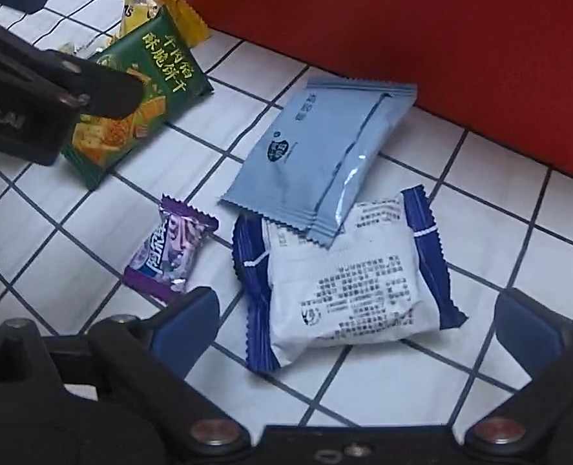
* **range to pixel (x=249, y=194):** 8 inches.
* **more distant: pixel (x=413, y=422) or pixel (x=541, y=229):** Pixel (x=541, y=229).
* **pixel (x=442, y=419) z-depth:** 6 inches.
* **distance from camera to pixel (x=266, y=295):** 7 inches.
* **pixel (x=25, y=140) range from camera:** 4 inches.
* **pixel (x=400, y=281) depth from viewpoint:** 7 inches.
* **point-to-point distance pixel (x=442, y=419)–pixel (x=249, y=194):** 5 inches.
